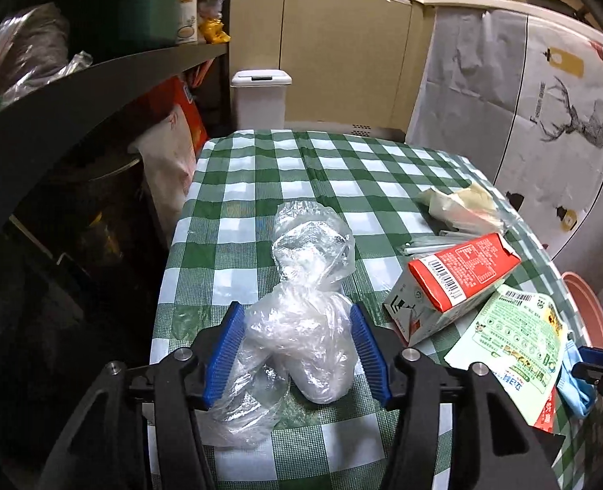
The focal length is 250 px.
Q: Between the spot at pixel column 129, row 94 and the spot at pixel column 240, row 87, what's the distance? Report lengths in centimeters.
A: 62.8
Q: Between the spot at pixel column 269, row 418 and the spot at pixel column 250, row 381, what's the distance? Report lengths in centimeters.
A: 2.4
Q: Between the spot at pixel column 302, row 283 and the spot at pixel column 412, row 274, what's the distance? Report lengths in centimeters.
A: 6.3
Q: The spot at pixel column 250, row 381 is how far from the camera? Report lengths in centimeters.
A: 10.8
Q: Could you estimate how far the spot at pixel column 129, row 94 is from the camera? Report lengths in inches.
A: 5.0
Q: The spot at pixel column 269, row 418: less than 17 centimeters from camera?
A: Yes
